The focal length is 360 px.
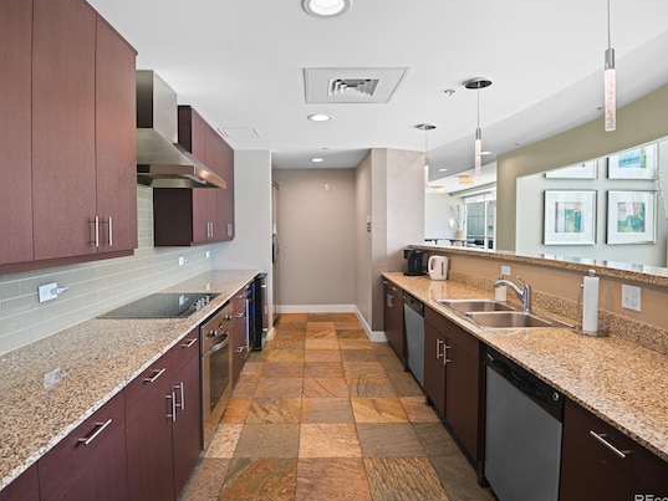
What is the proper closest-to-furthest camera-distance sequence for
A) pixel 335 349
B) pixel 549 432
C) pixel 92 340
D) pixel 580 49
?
1. pixel 549 432
2. pixel 92 340
3. pixel 580 49
4. pixel 335 349

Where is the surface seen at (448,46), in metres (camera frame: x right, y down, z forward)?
(0.64, -1.16, 2.06)

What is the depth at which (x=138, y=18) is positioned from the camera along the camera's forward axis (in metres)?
1.68

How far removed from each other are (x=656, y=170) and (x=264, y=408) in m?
6.20

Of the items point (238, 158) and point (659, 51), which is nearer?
point (659, 51)

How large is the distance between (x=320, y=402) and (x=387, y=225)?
7.90ft

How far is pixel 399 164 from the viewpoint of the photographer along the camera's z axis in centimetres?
465

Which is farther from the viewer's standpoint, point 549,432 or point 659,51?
point 659,51

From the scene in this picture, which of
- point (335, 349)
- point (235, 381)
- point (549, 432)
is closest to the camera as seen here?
point (549, 432)

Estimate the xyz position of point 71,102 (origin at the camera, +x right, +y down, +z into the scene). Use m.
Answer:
(-1.06, -0.60, 1.39)

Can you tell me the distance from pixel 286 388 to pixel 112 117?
253 centimetres

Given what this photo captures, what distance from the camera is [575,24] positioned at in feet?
6.17

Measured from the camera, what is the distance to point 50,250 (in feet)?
4.22

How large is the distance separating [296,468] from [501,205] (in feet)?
16.0

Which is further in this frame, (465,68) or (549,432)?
(465,68)

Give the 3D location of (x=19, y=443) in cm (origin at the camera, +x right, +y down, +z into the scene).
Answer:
(-79, 48, 87)

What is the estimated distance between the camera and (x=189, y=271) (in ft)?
12.5

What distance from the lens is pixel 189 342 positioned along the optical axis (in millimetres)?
1967

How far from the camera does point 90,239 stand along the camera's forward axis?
1.53 meters

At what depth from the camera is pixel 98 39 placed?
1590 millimetres

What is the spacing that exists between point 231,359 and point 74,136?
2.03 m

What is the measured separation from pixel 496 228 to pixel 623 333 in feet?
14.0

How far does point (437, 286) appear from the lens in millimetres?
3485
